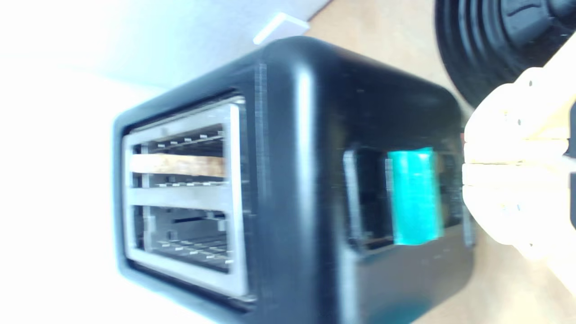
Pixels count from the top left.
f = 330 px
Pixel column 321, row 262 sits 231 mm from the camera.
